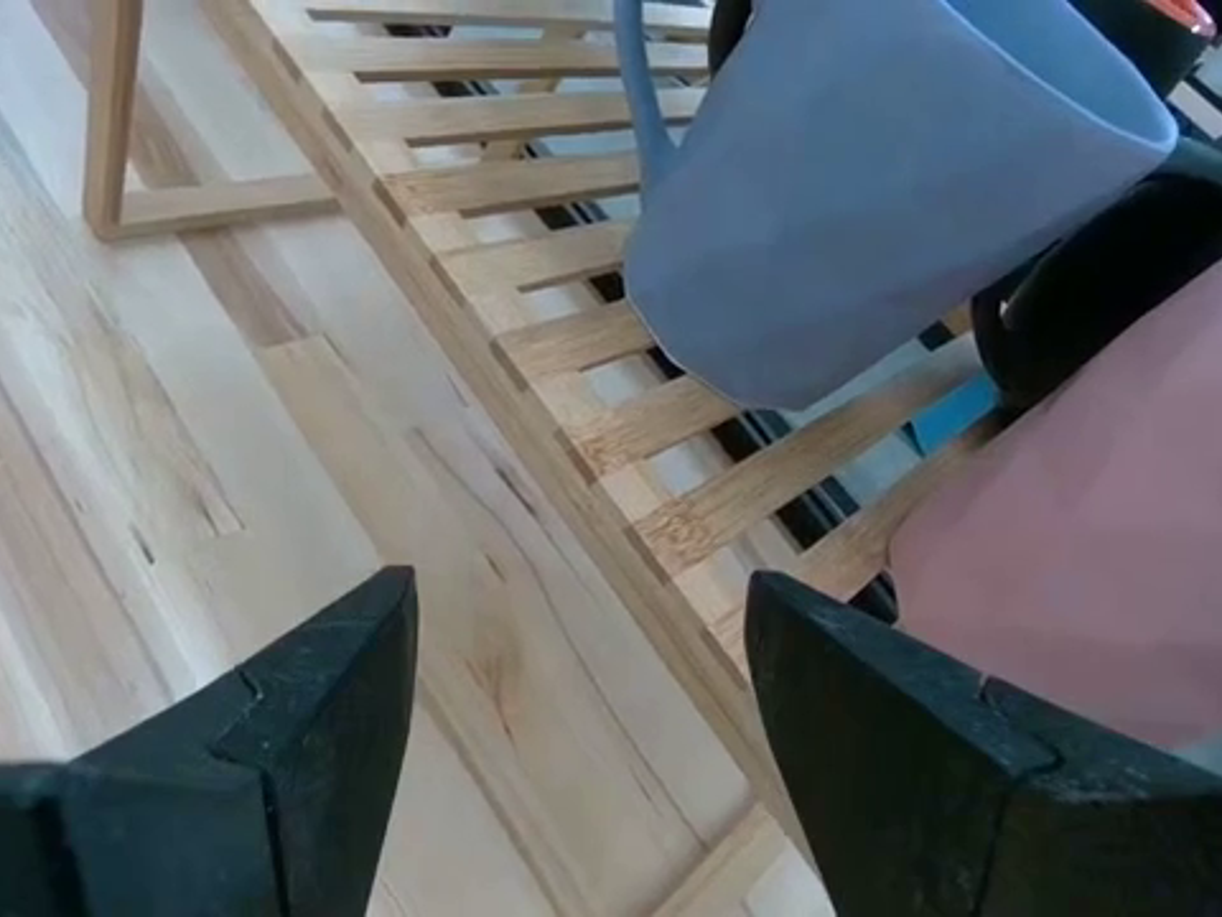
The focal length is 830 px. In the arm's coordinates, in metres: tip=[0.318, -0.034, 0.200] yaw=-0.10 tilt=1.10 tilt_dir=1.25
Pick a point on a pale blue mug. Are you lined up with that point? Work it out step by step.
Pale blue mug: pixel (882, 182)
Where the gripper would land if lowered straight down: below the picture
Offset right in the picture ≈ 0.058 m
Offset up in the picture ≈ 0.099 m
Picture right, in the arm's axes = (cos(yaw), sin(yaw)) = (cos(-0.10), sin(-0.10)) = (0.995, -0.100)
Picture up, in the arm's axes = (-sin(yaw), cos(yaw)) = (0.100, 0.995)
Move = offset right * picture right + offset up * picture up = 0.058 * (0.995, -0.100) + 0.099 * (0.100, 0.995) = (0.068, 0.093) m
Goal = tip + move = (0.318, -0.034) + (0.068, 0.093) = (0.386, 0.059) m
Length of the move = sqrt(0.068^2 + 0.093^2) = 0.115 m
Lined up (within 0.02 m)? 0.115 >= 0.02, so no
